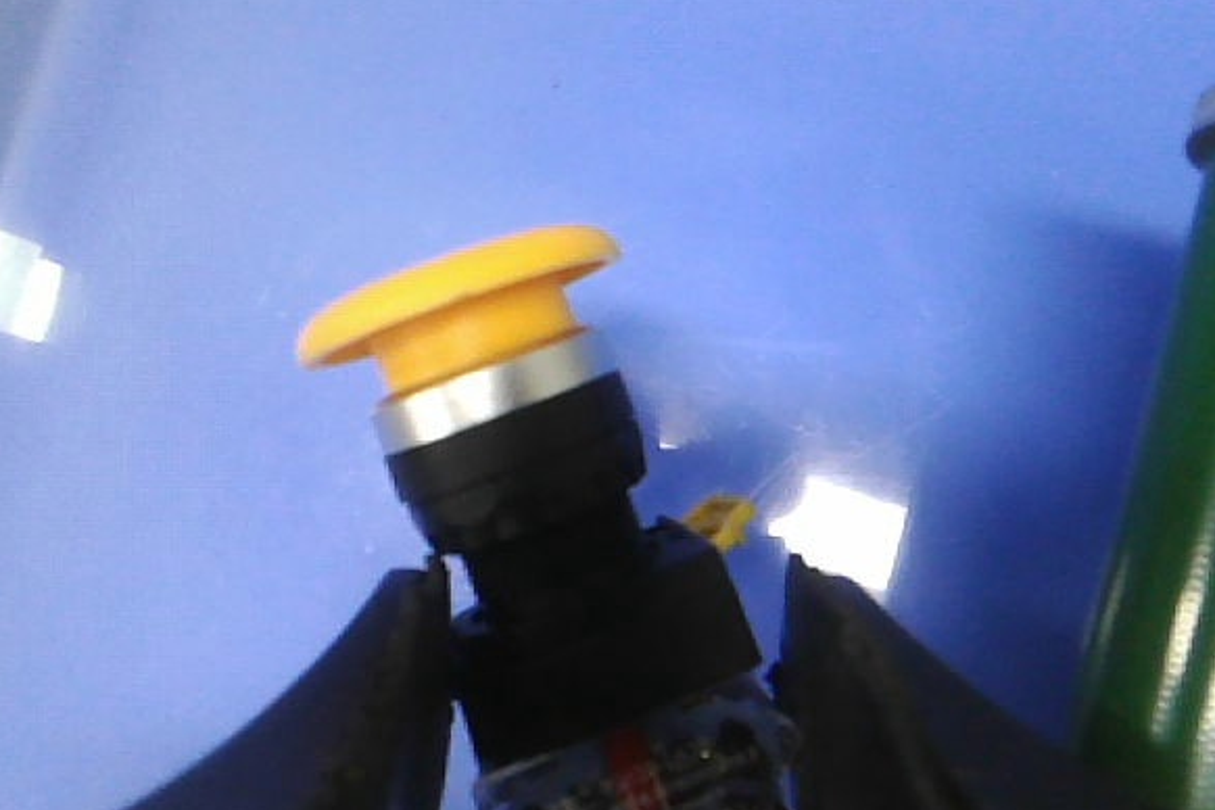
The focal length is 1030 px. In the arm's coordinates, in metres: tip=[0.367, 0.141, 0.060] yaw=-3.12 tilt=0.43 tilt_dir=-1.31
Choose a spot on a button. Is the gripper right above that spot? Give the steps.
Button: pixel (556, 621)
Spot straight below the gripper: (613, 705)
Error right in the image ~ -0.005 m
Error up in the image ~ 0.011 m
Image right, in the arm's axes = (cos(yaw), sin(yaw)) = (cos(-3.12), sin(-3.12)) = (-1.000, -0.022)
Image up, in the arm's axes = (-sin(yaw), cos(yaw)) = (0.022, -1.000)
Move = error right * image right + error up * image up = -0.005 * (-1.000, -0.022) + 0.011 * (0.022, -1.000) = (0.005, -0.011) m
New position = tip + move = (0.367, 0.141) + (0.005, -0.011) = (0.372, 0.130) m
Length of the move = sqrt(0.005**2 + (-0.011)**2) = 0.012 m
Lined up (within 0.02 m)? 0.012 < 0.02, so yes
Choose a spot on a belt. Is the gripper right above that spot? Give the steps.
Belt: pixel (1190, 495)
Spot straight below the gripper: (613, 705)
Error right in the image ~ 0.060 m
Error up in the image ~ 0.026 m
Image right, in the arm's axes = (cos(yaw), sin(yaw)) = (cos(-3.12), sin(-3.12)) = (-1.000, -0.022)
Image up, in the arm's axes = (-sin(yaw), cos(yaw)) = (0.022, -1.000)
Move = error right * image right + error up * image up = 0.060 * (-1.000, -0.022) + 0.026 * (0.022, -1.000) = (-0.059, -0.027) m
New position = tip + move = (0.367, 0.141) + (-0.059, -0.027) = (0.308, 0.114) m
Length of the move = sqrt((-0.059)**2 + (-0.027)**2) = 0.065 m
Lined up (within 0.02 m)? 0.065 >= 0.02, so no
